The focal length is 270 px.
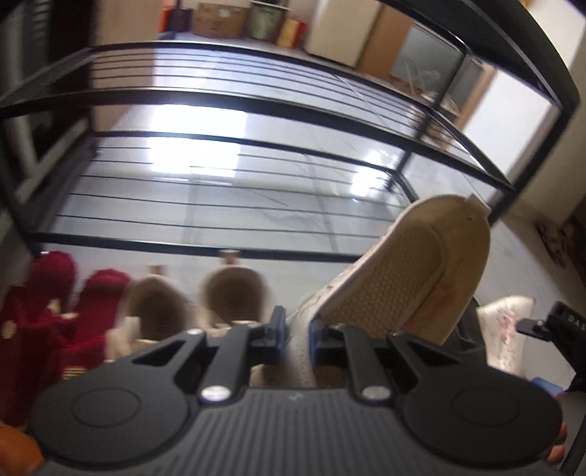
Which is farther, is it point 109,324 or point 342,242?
point 342,242

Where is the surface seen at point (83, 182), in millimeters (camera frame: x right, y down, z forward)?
(-418, -133, 408)

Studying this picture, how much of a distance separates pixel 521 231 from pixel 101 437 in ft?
4.819

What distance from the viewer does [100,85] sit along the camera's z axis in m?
0.402

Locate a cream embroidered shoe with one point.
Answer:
[399, 278]

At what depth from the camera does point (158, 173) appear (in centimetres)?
48.0

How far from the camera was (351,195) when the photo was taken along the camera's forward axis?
62.1 centimetres

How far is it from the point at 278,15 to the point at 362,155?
231.1 cm

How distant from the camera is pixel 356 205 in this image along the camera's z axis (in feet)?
1.982

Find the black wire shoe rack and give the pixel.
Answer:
(234, 172)

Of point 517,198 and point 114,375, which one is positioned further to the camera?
point 517,198

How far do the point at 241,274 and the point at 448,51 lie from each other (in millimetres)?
3039

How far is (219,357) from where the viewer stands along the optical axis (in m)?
0.076

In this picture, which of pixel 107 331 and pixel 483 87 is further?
pixel 483 87

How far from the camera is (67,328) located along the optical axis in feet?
0.772

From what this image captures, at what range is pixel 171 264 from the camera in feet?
1.226

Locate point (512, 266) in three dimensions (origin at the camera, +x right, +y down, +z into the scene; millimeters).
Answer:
(758, 58, 719)

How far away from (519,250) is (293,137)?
97.1 cm

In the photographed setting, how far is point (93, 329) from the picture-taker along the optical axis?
10.21 inches
